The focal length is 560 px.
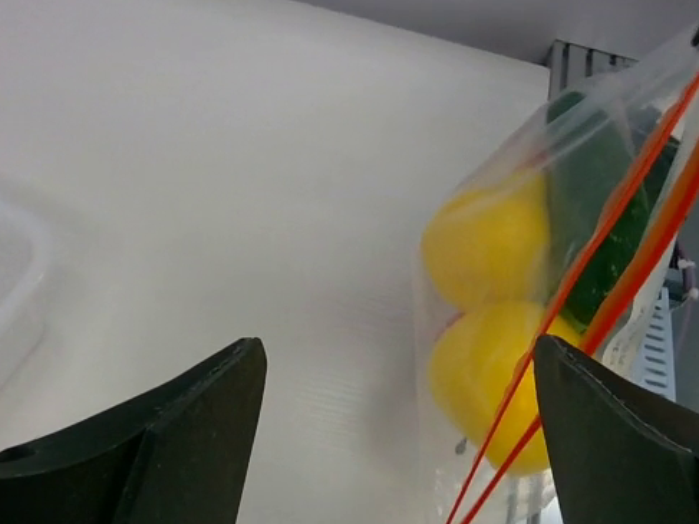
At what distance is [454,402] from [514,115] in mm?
440

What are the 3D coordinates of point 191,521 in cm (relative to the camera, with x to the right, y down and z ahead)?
(-2.8, 4.6, 10.0)

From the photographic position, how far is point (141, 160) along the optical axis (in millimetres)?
530

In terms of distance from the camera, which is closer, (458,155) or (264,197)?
(264,197)

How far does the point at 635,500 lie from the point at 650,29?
714 millimetres

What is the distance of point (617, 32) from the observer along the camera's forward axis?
65.4cm

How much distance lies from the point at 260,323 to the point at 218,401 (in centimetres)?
34.2

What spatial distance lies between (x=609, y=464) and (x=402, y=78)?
584 mm

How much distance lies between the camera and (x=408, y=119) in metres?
0.590

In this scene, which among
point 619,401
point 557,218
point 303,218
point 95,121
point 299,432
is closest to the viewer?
point 619,401

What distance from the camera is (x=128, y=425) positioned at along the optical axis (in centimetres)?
9.0

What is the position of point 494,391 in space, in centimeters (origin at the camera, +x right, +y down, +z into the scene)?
(6.3, 5.6, 23.8)

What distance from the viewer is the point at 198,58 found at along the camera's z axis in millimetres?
610

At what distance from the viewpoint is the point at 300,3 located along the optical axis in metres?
0.680

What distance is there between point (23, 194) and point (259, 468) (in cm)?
31.2

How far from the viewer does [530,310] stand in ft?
0.802

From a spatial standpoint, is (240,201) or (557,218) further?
(240,201)

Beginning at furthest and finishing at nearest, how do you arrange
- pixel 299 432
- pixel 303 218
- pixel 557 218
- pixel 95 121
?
pixel 95 121, pixel 303 218, pixel 299 432, pixel 557 218

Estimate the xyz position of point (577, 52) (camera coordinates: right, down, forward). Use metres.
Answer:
(0.282, -0.259, 0.677)

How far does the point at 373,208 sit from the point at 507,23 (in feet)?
1.091

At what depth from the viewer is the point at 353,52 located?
2.101ft

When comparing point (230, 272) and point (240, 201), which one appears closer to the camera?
point (230, 272)

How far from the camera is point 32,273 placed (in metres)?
0.347
